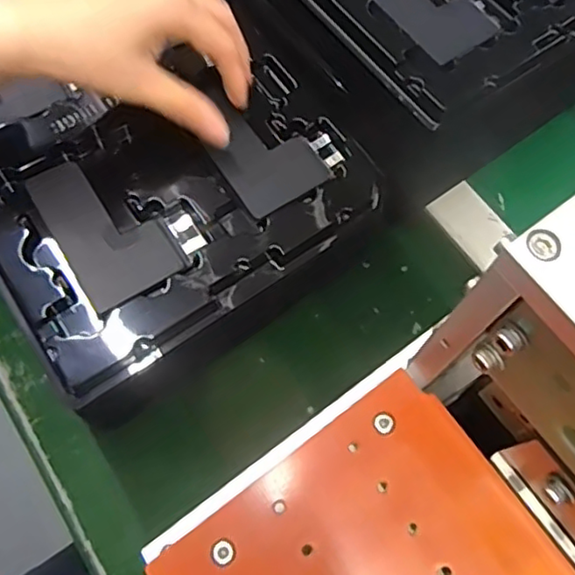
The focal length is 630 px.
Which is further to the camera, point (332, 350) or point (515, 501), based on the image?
point (332, 350)

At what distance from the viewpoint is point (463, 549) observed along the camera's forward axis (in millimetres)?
270

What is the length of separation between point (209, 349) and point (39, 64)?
0.654 feet

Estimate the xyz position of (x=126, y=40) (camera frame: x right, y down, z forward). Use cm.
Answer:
(-7.9, -12.2, 30.0)

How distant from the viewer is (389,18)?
1.161 ft

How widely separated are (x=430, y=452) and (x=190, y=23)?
0.784ft

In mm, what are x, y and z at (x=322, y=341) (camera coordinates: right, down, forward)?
(24, 34, 419)

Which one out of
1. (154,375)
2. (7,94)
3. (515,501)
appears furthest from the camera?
(154,375)

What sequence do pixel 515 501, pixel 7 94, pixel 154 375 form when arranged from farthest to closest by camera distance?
pixel 154 375 → pixel 7 94 → pixel 515 501

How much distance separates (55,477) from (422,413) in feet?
0.745

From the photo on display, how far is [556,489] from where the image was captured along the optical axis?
244 mm

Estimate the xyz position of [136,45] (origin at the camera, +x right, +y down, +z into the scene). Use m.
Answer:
(-0.075, -0.121, 0.304)

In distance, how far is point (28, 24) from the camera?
0.288m

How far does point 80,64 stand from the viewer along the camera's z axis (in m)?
0.302

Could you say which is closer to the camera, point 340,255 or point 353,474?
point 353,474

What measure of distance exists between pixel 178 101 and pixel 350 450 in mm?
195

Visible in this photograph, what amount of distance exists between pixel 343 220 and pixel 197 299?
0.312 feet

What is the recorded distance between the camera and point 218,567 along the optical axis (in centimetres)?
26.9

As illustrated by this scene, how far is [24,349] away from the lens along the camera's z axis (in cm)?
41.2

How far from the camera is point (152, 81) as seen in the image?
1.043ft

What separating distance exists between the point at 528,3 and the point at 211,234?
24.3cm

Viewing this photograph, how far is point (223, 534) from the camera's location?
0.273 metres

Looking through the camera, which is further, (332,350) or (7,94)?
(332,350)
